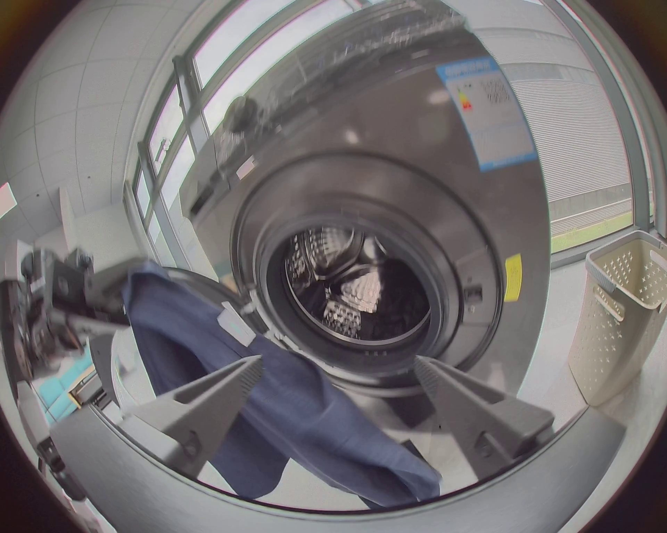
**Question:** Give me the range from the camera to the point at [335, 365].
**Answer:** Around 36.3 centimetres.

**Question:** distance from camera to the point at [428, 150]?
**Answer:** Around 14.5 centimetres.

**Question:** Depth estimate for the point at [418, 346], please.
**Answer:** Around 27.7 centimetres.

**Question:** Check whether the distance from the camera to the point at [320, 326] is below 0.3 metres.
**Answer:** Nope.

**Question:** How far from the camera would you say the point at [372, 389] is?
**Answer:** Around 34.8 centimetres.

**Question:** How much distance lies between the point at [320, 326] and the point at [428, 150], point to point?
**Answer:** Around 40.5 centimetres.

